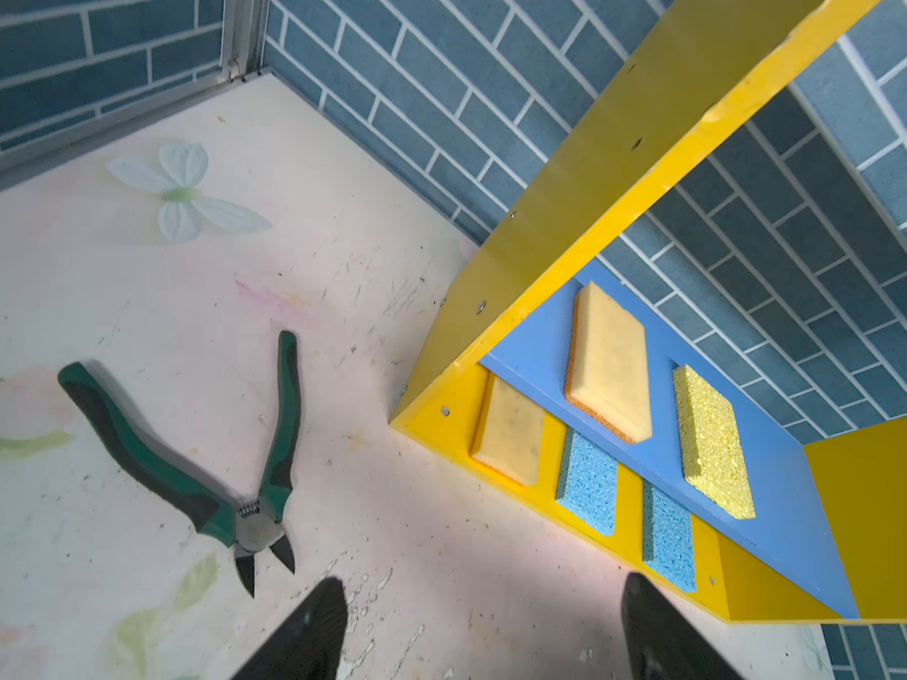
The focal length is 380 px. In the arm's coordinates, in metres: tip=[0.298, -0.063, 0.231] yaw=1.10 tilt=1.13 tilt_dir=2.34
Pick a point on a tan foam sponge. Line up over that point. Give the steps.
Tan foam sponge: pixel (609, 369)
Spot straight below the gripper: (277, 618)
Offset right in the picture ~ 0.160 m
Offset up in the picture ~ 0.146 m
Picture right, in the arm's axes = (cos(yaw), sin(yaw)) = (cos(1.10), sin(1.10)) = (0.454, 0.891)
Picture up, in the arm's axes = (-sin(yaw), cos(yaw)) = (-0.891, 0.454)
Move = offset right * picture right + offset up * picture up = 0.160 * (0.454, 0.891) + 0.146 * (-0.891, 0.454) = (-0.057, 0.209) m
Target = tip + move = (0.298, -0.063) + (-0.057, 0.209) = (0.241, 0.146) m
Length of the move = sqrt((-0.057)**2 + 0.209**2) = 0.217 m
Already lined up (within 0.02 m)? 0.217 >= 0.02, so no
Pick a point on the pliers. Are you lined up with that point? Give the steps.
Pliers: pixel (246, 527)
Spot straight below the gripper: (277, 618)
Offset right in the picture ~ -0.033 m
Offset up in the picture ~ 0.046 m
Picture right, in the arm's axes = (cos(yaw), sin(yaw)) = (cos(1.10), sin(1.10)) = (0.454, 0.891)
Picture up, in the arm's axes = (-sin(yaw), cos(yaw)) = (-0.891, 0.454)
Move = offset right * picture right + offset up * picture up = -0.033 * (0.454, 0.891) + 0.046 * (-0.891, 0.454) = (-0.056, -0.009) m
Target = tip + move = (0.298, -0.063) + (-0.056, -0.009) = (0.242, -0.072) m
Length of the move = sqrt((-0.056)**2 + (-0.009)**2) = 0.057 m
Lined up (within 0.02 m)? 0.057 >= 0.02, so no
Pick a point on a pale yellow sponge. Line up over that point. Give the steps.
Pale yellow sponge: pixel (715, 471)
Spot straight below the gripper: (277, 618)
Offset right in the picture ~ 0.287 m
Offset up in the picture ~ 0.098 m
Picture right, in the arm's axes = (cos(yaw), sin(yaw)) = (cos(1.10), sin(1.10)) = (0.454, 0.891)
Picture up, in the arm's axes = (-sin(yaw), cos(yaw)) = (-0.891, 0.454)
Move = offset right * picture right + offset up * picture up = 0.287 * (0.454, 0.891) + 0.098 * (-0.891, 0.454) = (0.043, 0.300) m
Target = tip + move = (0.298, -0.063) + (0.043, 0.300) = (0.341, 0.237) m
Length of the move = sqrt(0.043**2 + 0.300**2) = 0.303 m
Already lined up (within 0.02 m)? 0.303 >= 0.02, so no
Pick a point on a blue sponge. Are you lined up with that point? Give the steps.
Blue sponge: pixel (586, 475)
Spot straight below the gripper: (277, 618)
Offset right in the picture ~ 0.285 m
Offset up in the picture ~ 0.129 m
Picture right, in the arm's axes = (cos(yaw), sin(yaw)) = (cos(1.10), sin(1.10)) = (0.454, 0.891)
Picture up, in the arm's axes = (-sin(yaw), cos(yaw)) = (-0.891, 0.454)
Move = offset right * picture right + offset up * picture up = 0.285 * (0.454, 0.891) + 0.129 * (-0.891, 0.454) = (0.014, 0.313) m
Target = tip + move = (0.298, -0.063) + (0.014, 0.313) = (0.312, 0.250) m
Length of the move = sqrt(0.014**2 + 0.313**2) = 0.313 m
Lined up (within 0.02 m)? 0.313 >= 0.02, so no
